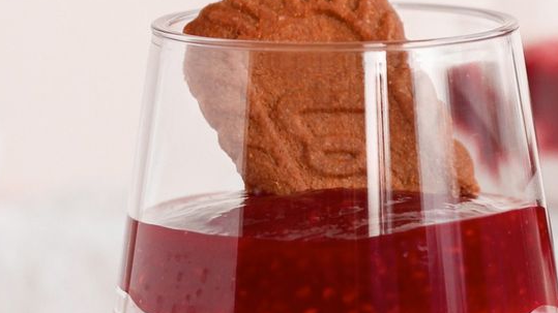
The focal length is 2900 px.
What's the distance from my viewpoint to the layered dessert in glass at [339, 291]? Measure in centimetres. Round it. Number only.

50

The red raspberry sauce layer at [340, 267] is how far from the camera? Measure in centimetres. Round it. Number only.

50

